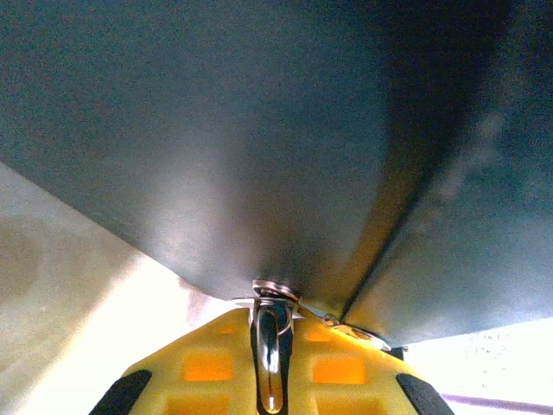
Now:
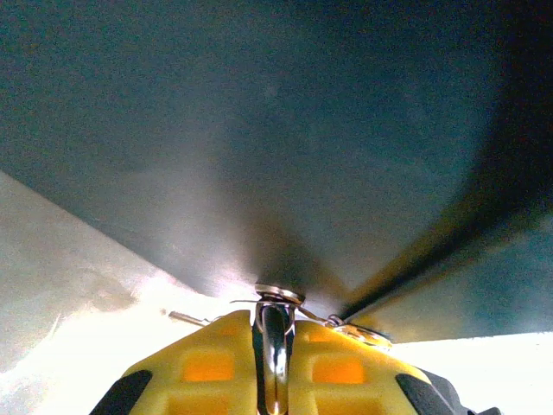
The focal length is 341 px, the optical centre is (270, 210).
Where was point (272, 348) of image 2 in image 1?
moved
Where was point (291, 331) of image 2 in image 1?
moved
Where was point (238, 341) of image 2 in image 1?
moved
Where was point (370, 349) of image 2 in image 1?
on the gripper
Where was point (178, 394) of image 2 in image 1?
on the gripper
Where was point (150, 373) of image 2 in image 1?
on the gripper
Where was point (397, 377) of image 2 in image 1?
on the gripper
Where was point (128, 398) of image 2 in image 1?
on the gripper
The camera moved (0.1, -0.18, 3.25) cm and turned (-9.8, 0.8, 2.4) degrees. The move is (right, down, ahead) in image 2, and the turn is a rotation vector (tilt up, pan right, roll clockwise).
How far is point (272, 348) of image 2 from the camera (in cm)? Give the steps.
Match in image 1: it moved, so can't triangulate
Depth ~ 7.4 cm
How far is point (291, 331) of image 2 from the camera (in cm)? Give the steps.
Match in image 1: it moved, so can't triangulate
Depth ~ 8.1 cm
